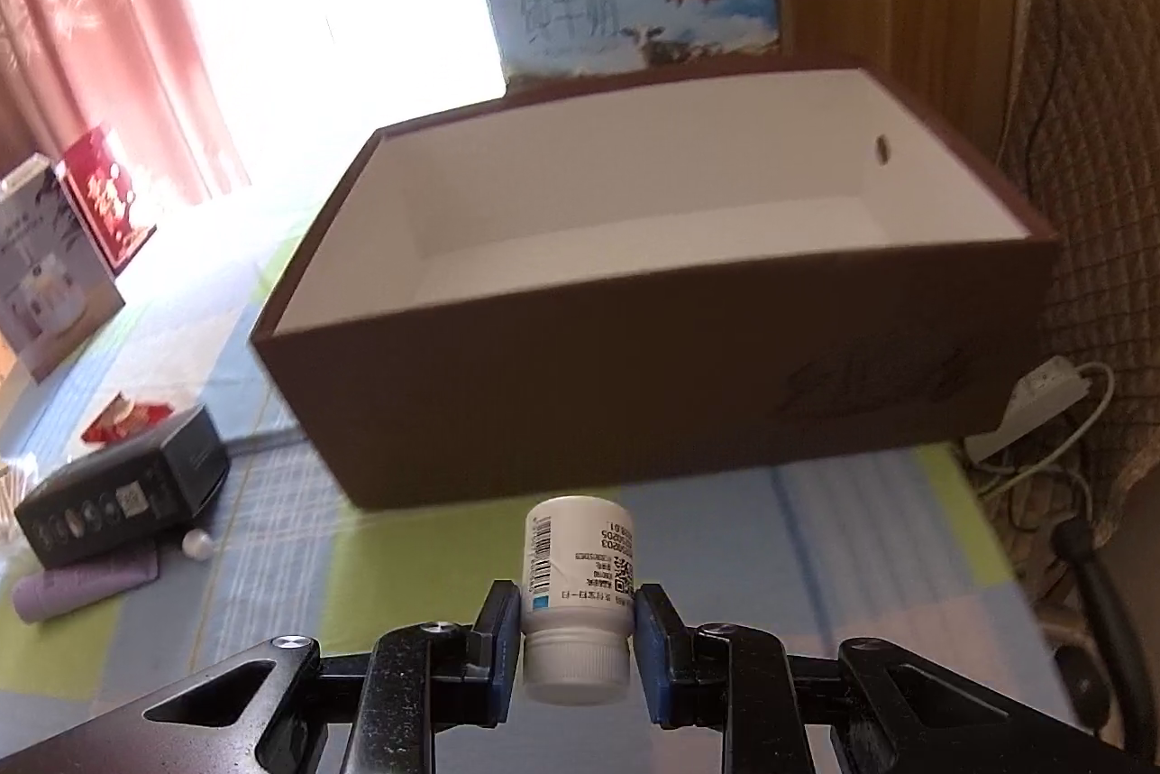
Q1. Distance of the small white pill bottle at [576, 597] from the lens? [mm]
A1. Approximately 125 mm

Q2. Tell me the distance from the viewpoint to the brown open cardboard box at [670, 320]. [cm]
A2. Approximately 25.3 cm

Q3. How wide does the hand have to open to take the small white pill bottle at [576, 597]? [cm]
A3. Approximately 2.1 cm

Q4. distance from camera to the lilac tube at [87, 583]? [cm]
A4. Approximately 32.4 cm

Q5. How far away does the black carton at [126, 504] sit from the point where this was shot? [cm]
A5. Approximately 32.0 cm

